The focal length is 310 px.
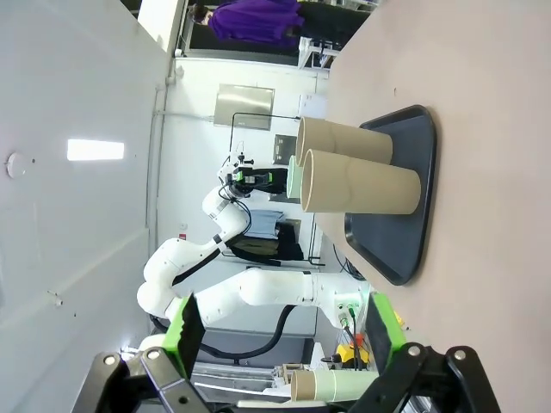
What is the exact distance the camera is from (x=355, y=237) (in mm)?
664

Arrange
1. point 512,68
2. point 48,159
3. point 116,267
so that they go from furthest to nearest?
point 116,267 → point 48,159 → point 512,68

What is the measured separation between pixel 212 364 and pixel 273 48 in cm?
448.0

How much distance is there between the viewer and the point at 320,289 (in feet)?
3.088

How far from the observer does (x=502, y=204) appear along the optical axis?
0.805ft

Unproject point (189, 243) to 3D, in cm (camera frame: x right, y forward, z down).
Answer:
(-31.0, 103.9, 9.9)

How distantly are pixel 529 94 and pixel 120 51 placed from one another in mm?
3500

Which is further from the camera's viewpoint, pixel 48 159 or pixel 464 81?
pixel 48 159

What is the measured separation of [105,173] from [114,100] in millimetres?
777

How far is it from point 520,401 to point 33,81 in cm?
259.5

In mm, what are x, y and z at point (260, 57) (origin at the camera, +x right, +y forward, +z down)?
(-291, 4162, -2302)

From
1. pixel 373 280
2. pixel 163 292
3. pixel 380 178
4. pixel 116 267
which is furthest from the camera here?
pixel 116 267

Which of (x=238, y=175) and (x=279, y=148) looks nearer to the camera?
(x=238, y=175)

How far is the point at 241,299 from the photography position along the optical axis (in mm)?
907

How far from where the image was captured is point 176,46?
405.7cm

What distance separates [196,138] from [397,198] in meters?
4.187

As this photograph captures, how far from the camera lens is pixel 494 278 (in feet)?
0.811

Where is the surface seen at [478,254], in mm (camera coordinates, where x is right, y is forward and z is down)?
(204, 277, 41)

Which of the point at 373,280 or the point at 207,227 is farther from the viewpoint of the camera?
the point at 207,227

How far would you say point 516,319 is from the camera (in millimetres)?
206

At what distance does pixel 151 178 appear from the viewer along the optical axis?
13.455 ft

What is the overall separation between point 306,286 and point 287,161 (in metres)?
3.485

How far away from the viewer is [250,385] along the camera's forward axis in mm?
3213
